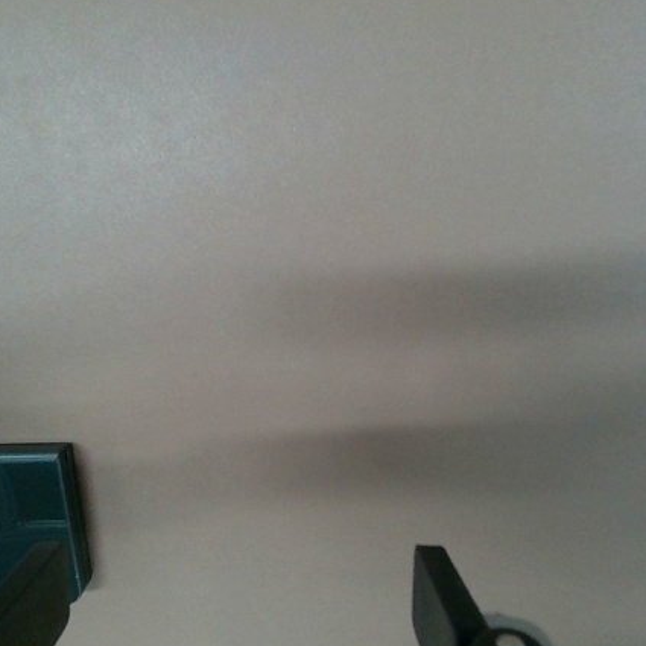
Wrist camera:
What left-right shift would put the TCP in line with the phone? Give it in centimetres.
left 12.7
how far forward along the gripper's pointing direction is the phone relative to the finger tips
Give it in centimetres. Leave out the unit.
12.1
